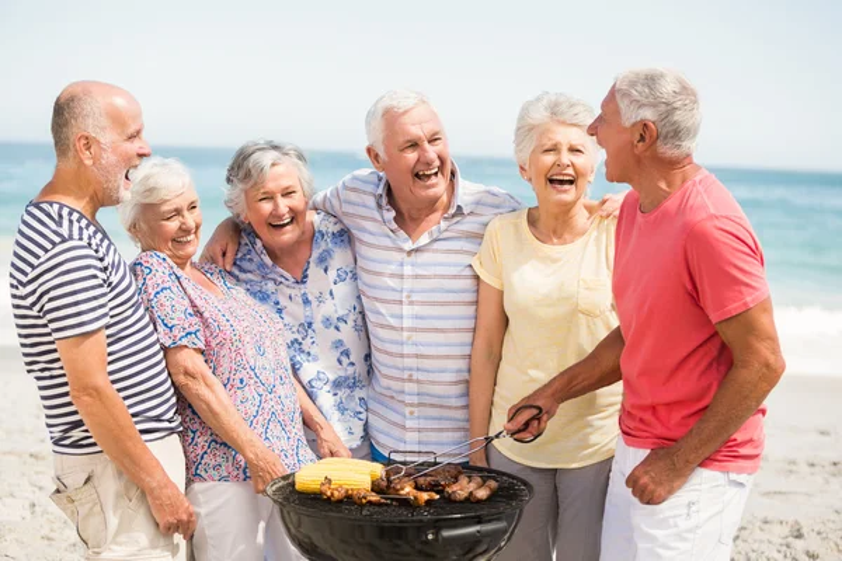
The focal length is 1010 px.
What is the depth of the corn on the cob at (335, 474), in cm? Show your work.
Opposite edges: (293, 477), (384, 472)
Physical span ≈ 29.5 cm
Span in the image = √((384 − 293)² + (477 − 472)²) = 91 px
Distance from the camera = focal length × physical span ÷ span in the image = 1010 × 29.5 ÷ 91 = 327.4 cm
